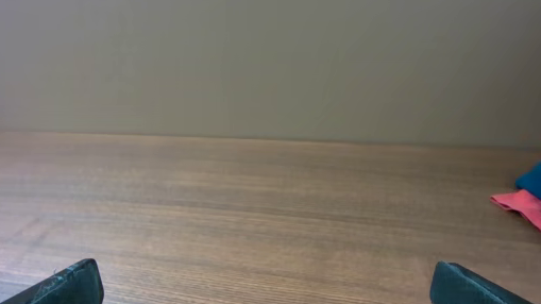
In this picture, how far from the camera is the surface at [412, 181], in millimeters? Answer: 484 mm
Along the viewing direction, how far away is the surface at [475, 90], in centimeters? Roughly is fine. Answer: 53 cm
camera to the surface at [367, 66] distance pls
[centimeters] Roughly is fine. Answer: 54 cm
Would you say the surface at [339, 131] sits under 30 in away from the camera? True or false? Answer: true
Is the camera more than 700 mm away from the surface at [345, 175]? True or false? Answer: false
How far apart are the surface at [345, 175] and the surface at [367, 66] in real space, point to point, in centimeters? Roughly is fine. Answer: 18 cm
